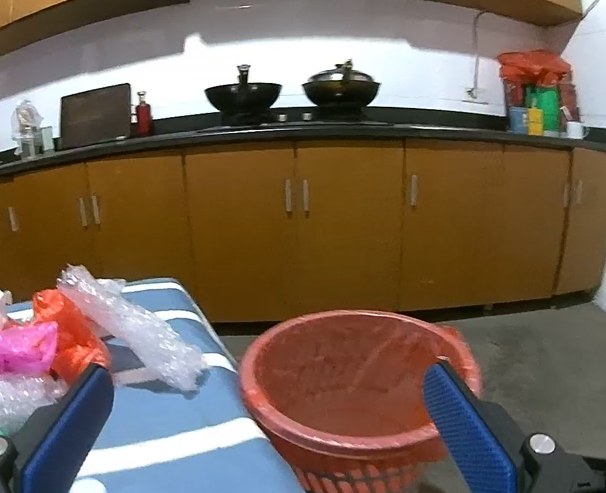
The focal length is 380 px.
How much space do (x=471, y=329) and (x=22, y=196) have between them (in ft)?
6.250

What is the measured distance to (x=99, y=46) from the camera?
1.544 metres

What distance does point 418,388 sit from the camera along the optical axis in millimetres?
502

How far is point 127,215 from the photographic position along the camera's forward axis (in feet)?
4.094

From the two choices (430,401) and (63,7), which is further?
(63,7)

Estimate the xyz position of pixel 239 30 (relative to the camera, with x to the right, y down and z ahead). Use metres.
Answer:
(-0.283, -1.052, 1.585)

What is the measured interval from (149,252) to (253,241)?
39.3 cm

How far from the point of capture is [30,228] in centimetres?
123.0

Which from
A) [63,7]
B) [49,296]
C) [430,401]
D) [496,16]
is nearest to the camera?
[430,401]

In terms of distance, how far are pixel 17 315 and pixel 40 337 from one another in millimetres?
336

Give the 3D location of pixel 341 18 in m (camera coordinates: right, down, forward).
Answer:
(0.208, -1.117, 1.593)

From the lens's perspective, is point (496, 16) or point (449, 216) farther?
point (496, 16)

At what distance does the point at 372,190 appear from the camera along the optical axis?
50.25 inches

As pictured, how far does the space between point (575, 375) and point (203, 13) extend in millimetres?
2221

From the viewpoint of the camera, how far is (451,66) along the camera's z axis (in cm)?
167.3

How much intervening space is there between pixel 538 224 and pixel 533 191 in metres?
0.143

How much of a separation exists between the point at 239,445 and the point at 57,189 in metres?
1.318

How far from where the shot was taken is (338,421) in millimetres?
551

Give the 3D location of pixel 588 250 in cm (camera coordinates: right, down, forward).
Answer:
(134.0, 0.0, 138.1)

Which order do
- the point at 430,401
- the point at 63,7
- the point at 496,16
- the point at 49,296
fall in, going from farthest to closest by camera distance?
the point at 496,16 > the point at 63,7 > the point at 49,296 > the point at 430,401

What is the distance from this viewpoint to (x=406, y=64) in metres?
1.669

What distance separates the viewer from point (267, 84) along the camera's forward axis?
1320mm

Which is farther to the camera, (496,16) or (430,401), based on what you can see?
(496,16)
